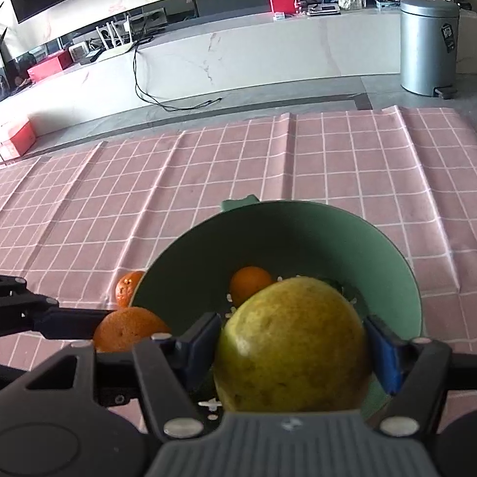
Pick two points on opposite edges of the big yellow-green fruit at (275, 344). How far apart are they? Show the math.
True size ≈ 5.0 cm
Endpoints: (217, 347), (367, 341)
Apparent size = √((367 - 217)² + (347 - 341)²) = 150 px
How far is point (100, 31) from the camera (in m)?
1.591
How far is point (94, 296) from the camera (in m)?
0.358
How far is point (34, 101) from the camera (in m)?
1.616
